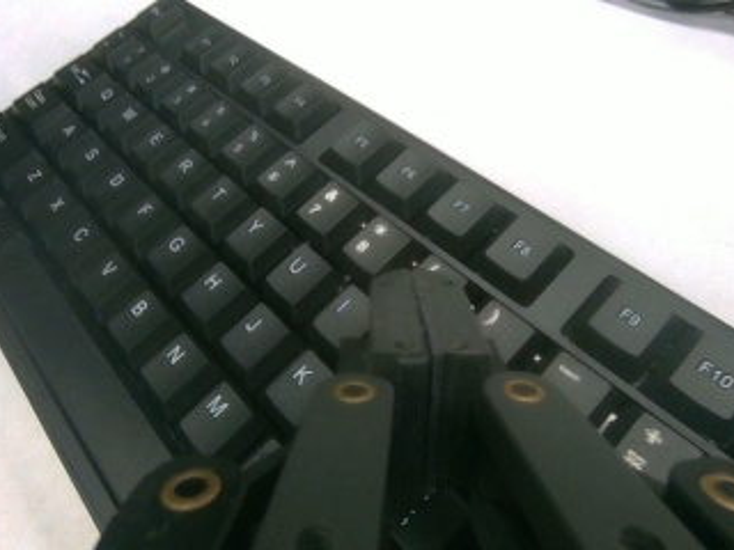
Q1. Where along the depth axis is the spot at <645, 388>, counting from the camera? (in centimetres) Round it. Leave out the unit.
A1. 10

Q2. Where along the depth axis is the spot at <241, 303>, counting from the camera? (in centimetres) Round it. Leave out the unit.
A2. 13

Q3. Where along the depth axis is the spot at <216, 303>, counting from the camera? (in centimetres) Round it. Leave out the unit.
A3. 13

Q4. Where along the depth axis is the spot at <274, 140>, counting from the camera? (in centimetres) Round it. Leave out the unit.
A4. 15

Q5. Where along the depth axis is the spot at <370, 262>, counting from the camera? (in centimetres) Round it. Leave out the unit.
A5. 13

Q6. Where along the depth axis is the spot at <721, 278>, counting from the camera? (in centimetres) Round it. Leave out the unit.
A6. 13

